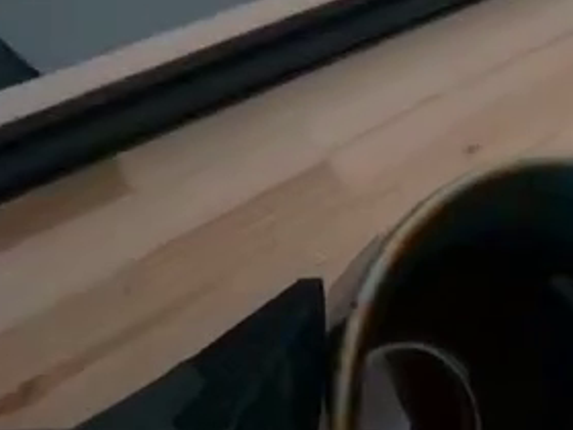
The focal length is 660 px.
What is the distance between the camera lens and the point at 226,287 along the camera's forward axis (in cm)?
26.1

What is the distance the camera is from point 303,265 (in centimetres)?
26.9

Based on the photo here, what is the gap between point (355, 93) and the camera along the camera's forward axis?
29.5 cm

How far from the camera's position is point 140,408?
67 mm

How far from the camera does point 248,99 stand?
285 mm

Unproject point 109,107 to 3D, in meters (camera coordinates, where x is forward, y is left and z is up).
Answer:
(0.266, 0.067, 0.042)

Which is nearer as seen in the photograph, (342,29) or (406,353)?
(406,353)

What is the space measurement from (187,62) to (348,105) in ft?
0.23

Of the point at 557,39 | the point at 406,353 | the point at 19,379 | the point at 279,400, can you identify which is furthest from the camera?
the point at 557,39

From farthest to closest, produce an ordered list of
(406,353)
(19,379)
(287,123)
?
1. (287,123)
2. (19,379)
3. (406,353)

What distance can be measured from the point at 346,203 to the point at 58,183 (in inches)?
4.39

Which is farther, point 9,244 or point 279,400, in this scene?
point 9,244

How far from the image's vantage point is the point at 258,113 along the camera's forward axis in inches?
11.18

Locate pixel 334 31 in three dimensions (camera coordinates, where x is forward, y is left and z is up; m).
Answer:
(0.291, -0.022, 0.081)

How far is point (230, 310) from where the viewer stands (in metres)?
0.26

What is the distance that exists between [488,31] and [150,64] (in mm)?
164

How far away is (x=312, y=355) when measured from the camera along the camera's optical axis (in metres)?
0.09

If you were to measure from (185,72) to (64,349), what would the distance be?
11.4 cm

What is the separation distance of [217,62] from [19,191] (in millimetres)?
90

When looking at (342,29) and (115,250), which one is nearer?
(115,250)

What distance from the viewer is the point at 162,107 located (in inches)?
10.60

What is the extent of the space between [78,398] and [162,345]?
32 mm

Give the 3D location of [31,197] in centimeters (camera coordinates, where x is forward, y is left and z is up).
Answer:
(25.9, 9.2, 0.7)
